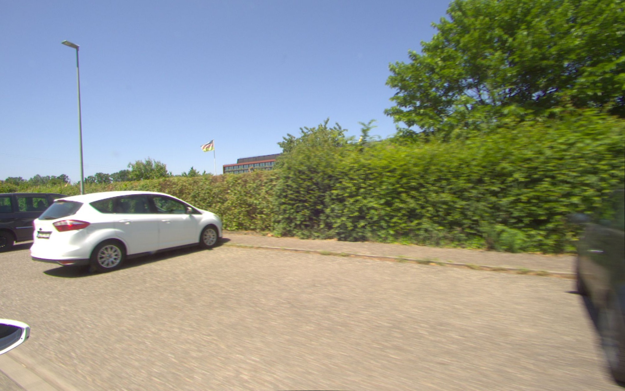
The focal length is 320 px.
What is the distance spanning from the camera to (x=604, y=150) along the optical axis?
5.94 m

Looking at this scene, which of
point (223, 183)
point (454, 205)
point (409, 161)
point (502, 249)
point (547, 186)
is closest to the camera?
point (547, 186)

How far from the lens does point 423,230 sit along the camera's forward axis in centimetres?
779

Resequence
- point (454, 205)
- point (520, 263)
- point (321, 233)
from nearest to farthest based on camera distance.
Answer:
point (520, 263) → point (454, 205) → point (321, 233)

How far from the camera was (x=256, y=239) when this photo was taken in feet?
31.2

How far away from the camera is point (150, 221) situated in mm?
7353

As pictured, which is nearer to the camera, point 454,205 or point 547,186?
point 547,186

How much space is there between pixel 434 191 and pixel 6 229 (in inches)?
492

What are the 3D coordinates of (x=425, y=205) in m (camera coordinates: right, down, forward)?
(2.71, 0.09, 7.72)

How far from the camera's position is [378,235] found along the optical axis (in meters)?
8.36

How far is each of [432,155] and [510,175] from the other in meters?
1.74

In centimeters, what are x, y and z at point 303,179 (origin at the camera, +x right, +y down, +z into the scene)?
(-29, -63, 959)

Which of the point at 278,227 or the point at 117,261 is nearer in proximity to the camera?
the point at 117,261

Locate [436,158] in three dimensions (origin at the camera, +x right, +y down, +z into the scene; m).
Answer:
(2.90, -0.97, 7.51)

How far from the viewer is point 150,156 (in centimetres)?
1793

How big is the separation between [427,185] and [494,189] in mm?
1419

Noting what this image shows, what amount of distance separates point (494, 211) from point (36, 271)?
980cm

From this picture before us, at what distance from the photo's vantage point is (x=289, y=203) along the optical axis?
981cm

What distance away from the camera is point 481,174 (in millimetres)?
7042

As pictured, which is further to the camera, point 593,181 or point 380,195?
point 380,195

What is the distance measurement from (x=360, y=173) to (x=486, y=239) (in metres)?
3.38

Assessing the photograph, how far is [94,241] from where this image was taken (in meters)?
6.30

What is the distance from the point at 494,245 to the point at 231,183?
26.9ft
